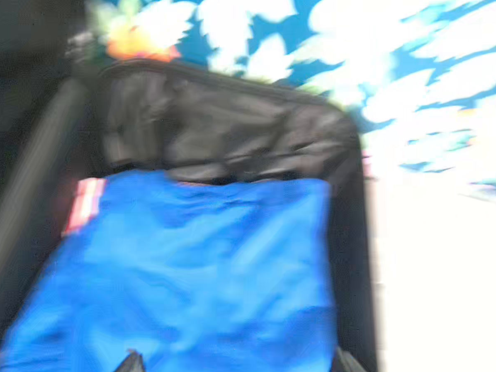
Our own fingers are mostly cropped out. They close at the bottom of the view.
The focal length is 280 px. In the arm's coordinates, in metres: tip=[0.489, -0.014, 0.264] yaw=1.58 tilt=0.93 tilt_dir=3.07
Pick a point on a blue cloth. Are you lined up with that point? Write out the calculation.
Blue cloth: at (186, 286)
Where the gripper would land, going straight down: (216, 363)
Offset right in the image ≈ -0.032 m
Offset up in the image ≈ 0.066 m
Image right, in the arm's axes = (cos(yaw), sin(yaw)) = (cos(1.58), sin(1.58)) = (-0.009, 1.000)
Image up, in the arm's axes = (-sin(yaw), cos(yaw)) = (-1.000, -0.009)
Move = offset right * image right + offset up * image up = -0.032 * (-0.009, 1.000) + 0.066 * (-1.000, -0.009) = (-0.066, -0.033) m
New position = tip + move = (0.489, -0.014) + (-0.066, -0.033) = (0.423, -0.047) m
Length of the move = sqrt((-0.066)^2 + (-0.033)^2) = 0.074 m
Lined up (within 0.02 m)? 0.074 >= 0.02, so no
